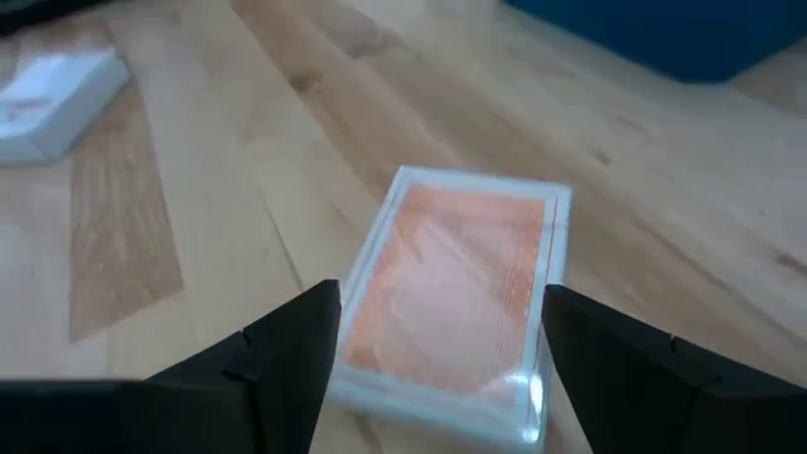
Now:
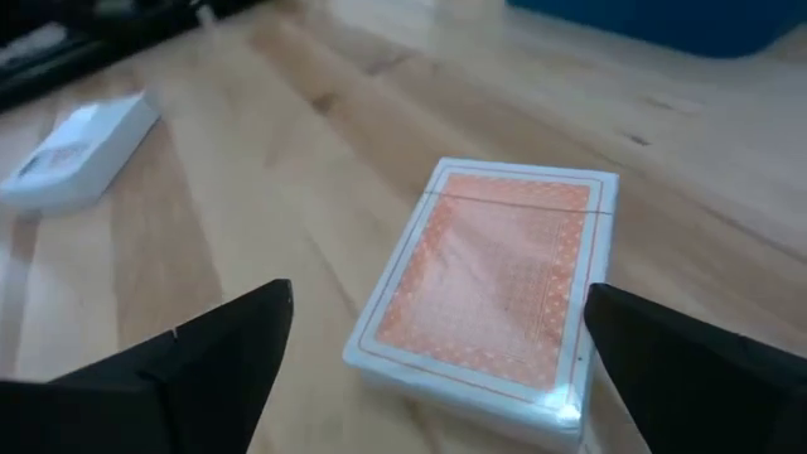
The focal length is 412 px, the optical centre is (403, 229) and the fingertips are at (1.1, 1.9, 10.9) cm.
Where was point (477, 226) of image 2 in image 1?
[439, 235]
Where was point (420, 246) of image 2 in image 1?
[383, 255]
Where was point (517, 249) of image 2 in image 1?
[478, 261]
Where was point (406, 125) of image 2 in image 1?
[384, 117]
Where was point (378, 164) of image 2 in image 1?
[351, 155]
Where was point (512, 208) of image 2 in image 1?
[474, 219]
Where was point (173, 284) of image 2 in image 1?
[131, 256]
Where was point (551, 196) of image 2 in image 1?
[510, 207]
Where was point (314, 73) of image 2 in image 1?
[296, 48]
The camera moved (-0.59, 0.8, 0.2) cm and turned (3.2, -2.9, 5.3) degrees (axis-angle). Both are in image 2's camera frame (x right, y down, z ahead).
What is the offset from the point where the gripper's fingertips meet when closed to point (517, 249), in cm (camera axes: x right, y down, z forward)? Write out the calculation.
Match in image 1: (478, 261)
Lens distortion: small
Without the rotation = (478, 261) rotated by (-3.2, 2.9, -5.3) degrees = (504, 277)
Parallax in y = 277 − 249 = 28 px
Pixels from centre = 277 − 229 = 48 px
Depth = (focal length × move down − pixels from centre × move ahead) ÷ parallax = (412 × 0.8 − 48 × 0.2) ÷ 28 = (329.6 − 9.6) ÷ 28 = 320 ÷ 28 = 11.4 cm
Right of the camera = (x − centre x) × depth ÷ focal length = (517 − 403) × 11.4 ÷ 412 = 3.2 cm
Down from the camera = (y − centre y) × depth ÷ focal length = (249 − 229) × 11.4 ÷ 412 = 0.6 cm
From the fingertips = (right, down, depth) − fingertips = (3.2, 0.6, 11.4) − (1.1, 1.9, 10.9) = (2.1, -1.3, 0.5) cm
If I closed now, would that point be between the fingertips? maybe
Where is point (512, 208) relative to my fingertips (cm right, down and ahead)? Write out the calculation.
Match in image 1: (474, 219)
Lens distortion: small
Without the rotation = (474, 219) rotated by (-3.2, 2.9, -5.3) degrees = (495, 234)
Parallax in y = 234 − 208 = 26 px
Pixels from centre = 234 − 229 = 5 px
Depth = (focal length × move down − pixels from centre × move ahead) ÷ parallax = (412 × 0.8 − 5 × 0.2) ÷ 26 = (329.6 − 1) ÷ 26 = 328.6 ÷ 26 = 12.6 cm
Right of the camera = (x − centre x) × depth ÷ focal length = (512 − 403) × 12.6 ÷ 412 = 3.3 cm
Down from the camera = (y − centre y) × depth ÷ focal length = (208 − 229) × 12.6 ÷ 412 = -0.6 cm
From the fingertips = (right, down, depth) − fingertips = (3.3, -0.6, 12.6) − (1.1, 1.9, 10.9) = (2.2, -2.5, 1.7) cm
If I closed now, would that point be between the fingertips? no
